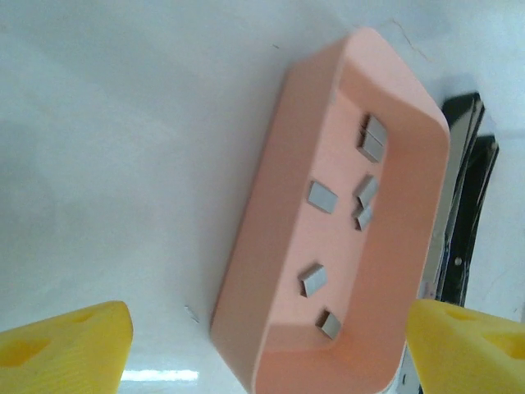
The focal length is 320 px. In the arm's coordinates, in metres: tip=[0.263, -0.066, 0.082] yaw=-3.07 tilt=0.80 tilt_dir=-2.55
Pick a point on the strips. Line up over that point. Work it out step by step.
Strips: at (321, 197)
Spot straight below the gripper: (169, 267)
Gap right in the image ≈ 0.095 m
Gap up in the image ≈ 0.025 m
Image right, in the arm's axes = (cos(yaw), sin(yaw)) = (cos(-3.07), sin(-3.07)) = (-0.997, -0.072)
Image up, in the arm's axes = (-sin(yaw), cos(yaw)) = (0.072, -0.997)
Move = gap right × image right + gap up × image up = 0.095 × (-0.997, -0.072) + 0.025 × (0.072, -0.997) = (-0.093, -0.032) m
Goal = tip + move = (0.263, -0.066) + (-0.093, -0.032) = (0.170, -0.098) m
Distance to move = √((-0.093)² + (-0.032)²) = 0.098 m
Already lined up (within 0.02 m)? 0.098 ≥ 0.02, so no
